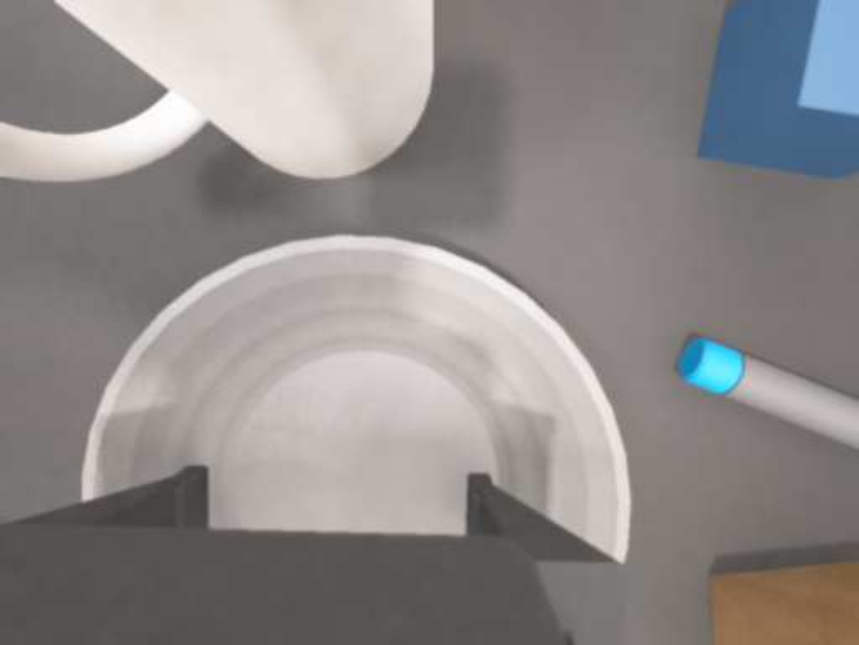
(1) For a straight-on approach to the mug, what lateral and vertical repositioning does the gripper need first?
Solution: 0.002 m to the left / 0.095 m up
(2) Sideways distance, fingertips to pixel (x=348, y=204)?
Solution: 0.002 m to the right
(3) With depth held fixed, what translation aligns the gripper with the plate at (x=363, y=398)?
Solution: 0.007 m to the right / 0.029 m up
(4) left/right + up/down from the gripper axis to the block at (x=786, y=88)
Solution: 0.106 m to the right / 0.106 m up
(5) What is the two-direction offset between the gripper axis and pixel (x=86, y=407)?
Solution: 0.079 m to the left / 0.025 m up
